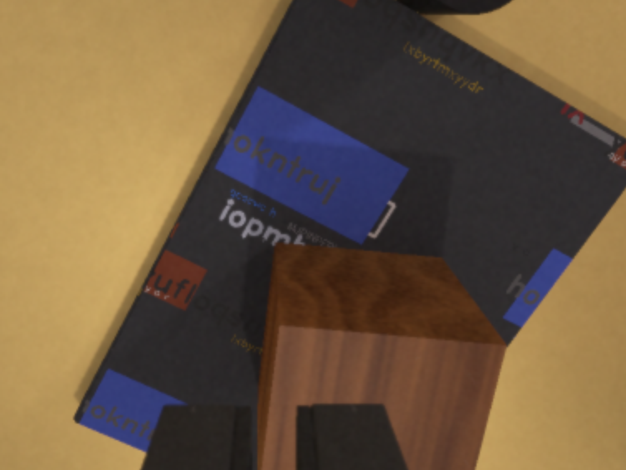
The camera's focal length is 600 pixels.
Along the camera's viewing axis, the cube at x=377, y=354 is 145 millimeters out.
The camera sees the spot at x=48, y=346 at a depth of 208 millimeters.
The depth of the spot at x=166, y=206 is 194 millimeters.
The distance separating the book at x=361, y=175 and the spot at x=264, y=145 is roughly 31 millimeters.
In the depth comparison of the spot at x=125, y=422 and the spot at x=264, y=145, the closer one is the spot at x=264, y=145.
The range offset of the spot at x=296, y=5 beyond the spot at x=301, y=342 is 24 millimeters.
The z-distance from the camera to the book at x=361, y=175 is 186 millimeters.
